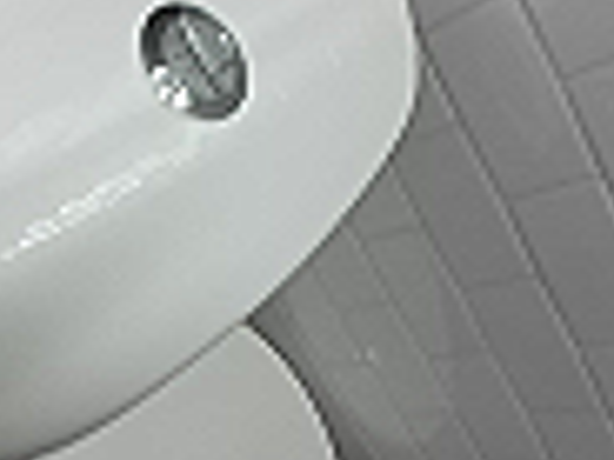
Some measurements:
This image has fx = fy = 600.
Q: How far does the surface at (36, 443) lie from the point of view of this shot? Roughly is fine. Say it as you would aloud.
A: two hundred eighteen millimetres
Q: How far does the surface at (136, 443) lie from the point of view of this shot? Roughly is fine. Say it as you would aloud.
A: five hundred eighty-five millimetres
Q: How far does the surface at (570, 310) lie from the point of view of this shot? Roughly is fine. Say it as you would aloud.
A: five hundred forty millimetres
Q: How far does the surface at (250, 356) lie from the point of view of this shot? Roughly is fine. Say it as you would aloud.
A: seven hundred fifteen millimetres
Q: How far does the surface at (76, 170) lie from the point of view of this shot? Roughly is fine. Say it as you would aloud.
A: two hundred twenty-five millimetres
